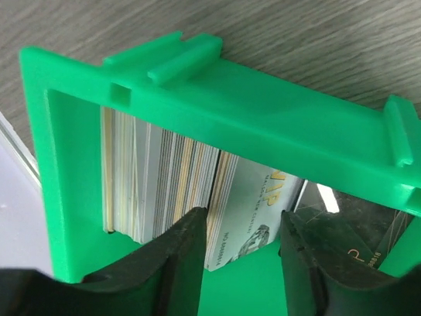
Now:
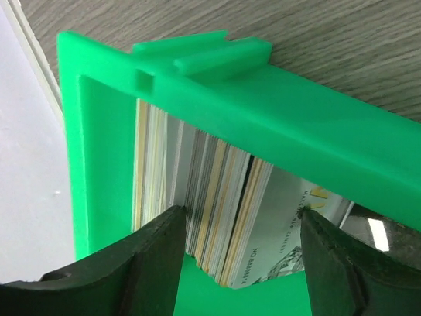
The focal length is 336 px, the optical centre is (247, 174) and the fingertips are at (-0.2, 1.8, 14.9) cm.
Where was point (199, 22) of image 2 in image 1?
[134, 19]
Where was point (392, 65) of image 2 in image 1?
[318, 46]
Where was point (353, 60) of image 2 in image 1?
[283, 44]
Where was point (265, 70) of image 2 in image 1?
[219, 66]
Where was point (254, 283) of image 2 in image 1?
[227, 263]
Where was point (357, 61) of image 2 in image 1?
[287, 45]
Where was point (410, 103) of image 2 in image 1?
[337, 78]
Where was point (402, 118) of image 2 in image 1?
[340, 101]
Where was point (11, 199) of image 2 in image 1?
out of view
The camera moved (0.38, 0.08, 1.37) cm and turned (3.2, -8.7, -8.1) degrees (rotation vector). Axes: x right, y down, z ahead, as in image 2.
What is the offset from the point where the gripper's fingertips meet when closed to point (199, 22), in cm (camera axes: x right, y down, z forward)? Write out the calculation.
Same point in image 1: (134, 19)
Lens distortion: small
With the camera's turn undone = (134, 19) rotated by (-3.2, 8.7, 8.1) degrees = (210, 36)
Disparity in y = 36 - 22 = 14 px
Pixels from centre = 36 - 174 = -138 px
Depth = (focal length * move down - pixels from centre * move ahead) / disparity = (336 * 0.08 - (-138) * 1.37) / 14 = (26.88 - (-189.06)) / 14 = 215.94 / 14 = 15.4 cm
Right of the camera = (x - centre x) * depth / focal length = (199 - 247) * 15.4 / 336 = -2.2 cm
Down from the camera = (y - centre y) * depth / focal length = (22 - 174) * 15.4 / 336 = -7.0 cm
From the fingertips = (right, down, depth) - fingertips = (-2.2, -7.0, 15.4) - (-0.2, 1.8, 14.9) = (-2.0, -8.8, 0.5) cm
Would closing now pinch that exact spot? no
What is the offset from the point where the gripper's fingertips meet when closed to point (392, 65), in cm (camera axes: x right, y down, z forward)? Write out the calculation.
Same point in image 1: (318, 46)
Lens distortion: small
With the camera's turn undone = (318, 46) rotated by (-3.2, 8.7, 8.1) degrees = (388, 77)
Disparity in y = 77 - 65 = 12 px
Pixels from centre = 77 - 174 = -97 px
Depth = (focal length * move down - pixels from centre * move ahead) / disparity = (336 * 0.08 - (-97) * 1.37) / 12 = (26.88 - (-132.89)) / 12 = 159.77 / 12 = 13.3 cm
Right of the camera = (x - centre x) * depth / focal length = (392 - 247) * 13.3 / 336 = 5.7 cm
Down from the camera = (y - centre y) * depth / focal length = (65 - 174) * 13.3 / 336 = -4.3 cm
From the fingertips = (right, down, depth) - fingertips = (5.7, -4.3, 13.3) - (-0.2, 1.8, 14.9) = (5.9, -6.1, -1.6) cm
Would closing now pinch that exact spot? no
